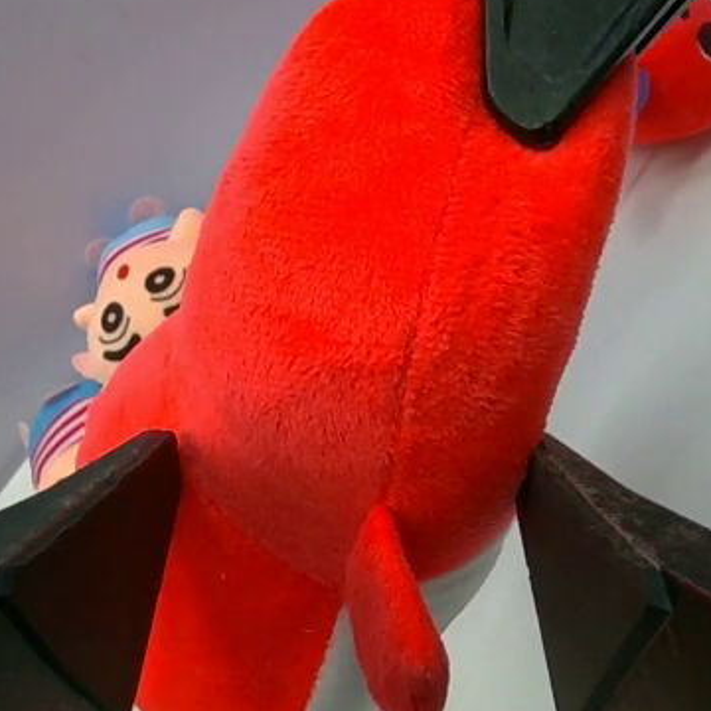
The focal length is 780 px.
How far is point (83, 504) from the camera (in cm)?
10.6
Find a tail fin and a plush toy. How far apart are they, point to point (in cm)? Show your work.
Tail fin: pixel (397, 640), depth ≈ 10.5 cm
Plush toy: pixel (354, 374), depth ≈ 11.8 cm
Difference in the image plane ≈ 3.7 cm
Depth difference = 11.8 - 10.5 = 1.3 cm
Total distance = sqrt(difference in the image plane^2 + depth difference^2) = sqrt(3.7^2 + 1.3^2) = 3.9 cm
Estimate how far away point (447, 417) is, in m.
0.12
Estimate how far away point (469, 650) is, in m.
0.41
